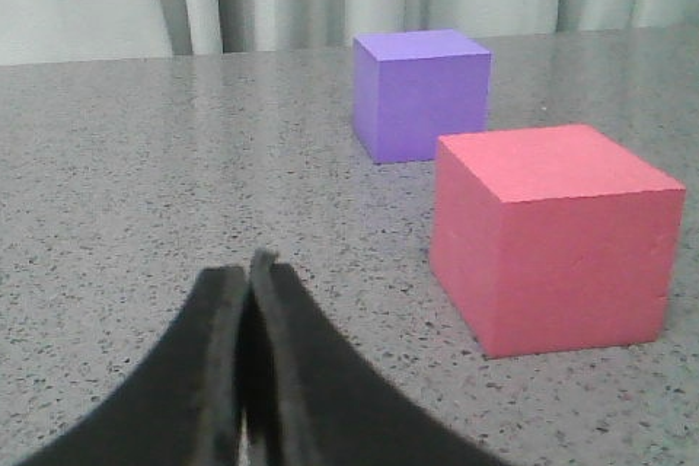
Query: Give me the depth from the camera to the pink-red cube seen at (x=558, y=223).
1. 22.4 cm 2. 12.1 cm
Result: 1.
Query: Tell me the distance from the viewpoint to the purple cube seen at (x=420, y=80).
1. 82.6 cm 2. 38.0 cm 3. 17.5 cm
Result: 2.
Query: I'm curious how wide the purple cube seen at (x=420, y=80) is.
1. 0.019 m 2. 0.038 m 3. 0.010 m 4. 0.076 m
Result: 4.
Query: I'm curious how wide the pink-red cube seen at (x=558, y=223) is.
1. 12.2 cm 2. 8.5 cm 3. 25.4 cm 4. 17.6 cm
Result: 2.
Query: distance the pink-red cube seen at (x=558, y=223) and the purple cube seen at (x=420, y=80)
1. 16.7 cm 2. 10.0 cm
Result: 1.
